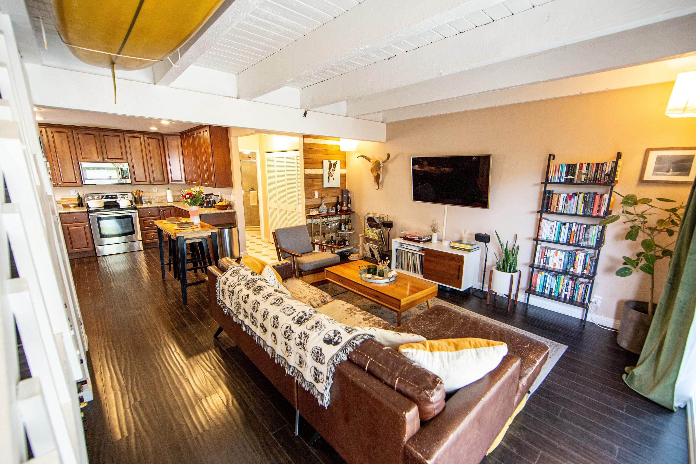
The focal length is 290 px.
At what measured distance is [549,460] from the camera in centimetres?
162

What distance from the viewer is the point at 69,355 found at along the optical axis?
1584mm

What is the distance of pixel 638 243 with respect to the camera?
8.98 ft

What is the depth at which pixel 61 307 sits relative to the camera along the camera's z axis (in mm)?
1424

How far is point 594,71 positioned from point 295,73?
2169 millimetres

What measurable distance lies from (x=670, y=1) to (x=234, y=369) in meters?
3.39

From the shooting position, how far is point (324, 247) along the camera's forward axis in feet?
15.3

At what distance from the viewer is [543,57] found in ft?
7.34

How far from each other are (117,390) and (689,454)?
371cm

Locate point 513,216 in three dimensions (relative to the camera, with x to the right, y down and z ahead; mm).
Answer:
(2054, -191, 3541)

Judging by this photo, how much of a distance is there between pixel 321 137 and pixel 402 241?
7.56 ft

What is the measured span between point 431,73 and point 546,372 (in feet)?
8.29

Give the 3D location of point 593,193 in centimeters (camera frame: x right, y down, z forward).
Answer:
(248, -39, 287)

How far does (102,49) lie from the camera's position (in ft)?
4.49

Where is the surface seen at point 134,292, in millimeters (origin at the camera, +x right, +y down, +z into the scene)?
(-2773, 789, 3765)

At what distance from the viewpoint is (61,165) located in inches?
203

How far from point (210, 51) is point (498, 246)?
3728mm

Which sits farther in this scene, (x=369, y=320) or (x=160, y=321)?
(x=160, y=321)

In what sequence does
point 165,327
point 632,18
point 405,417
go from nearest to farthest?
point 405,417 → point 632,18 → point 165,327

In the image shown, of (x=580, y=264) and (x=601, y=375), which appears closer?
(x=601, y=375)

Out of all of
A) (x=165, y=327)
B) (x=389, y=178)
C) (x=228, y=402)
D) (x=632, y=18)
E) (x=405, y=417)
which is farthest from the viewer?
(x=389, y=178)

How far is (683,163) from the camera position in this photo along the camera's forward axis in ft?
8.02

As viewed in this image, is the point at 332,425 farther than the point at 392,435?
Yes
